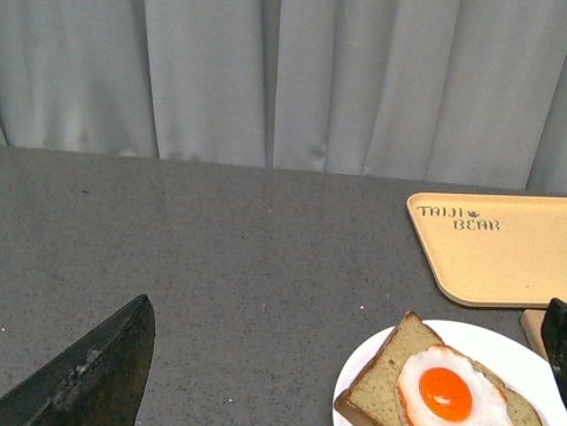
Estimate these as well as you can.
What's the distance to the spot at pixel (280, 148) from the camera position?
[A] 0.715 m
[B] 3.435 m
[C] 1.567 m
[A] 0.715 m
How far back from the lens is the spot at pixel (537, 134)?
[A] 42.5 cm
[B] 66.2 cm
[B] 66.2 cm
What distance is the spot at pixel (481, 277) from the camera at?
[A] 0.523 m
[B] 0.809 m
[A] 0.523 m
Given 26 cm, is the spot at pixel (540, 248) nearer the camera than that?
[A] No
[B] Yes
[A] No
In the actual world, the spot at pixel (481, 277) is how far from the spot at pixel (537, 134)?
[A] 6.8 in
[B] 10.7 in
[B] 10.7 in
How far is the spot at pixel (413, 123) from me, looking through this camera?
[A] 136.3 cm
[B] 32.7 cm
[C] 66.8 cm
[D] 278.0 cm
[C] 66.8 cm
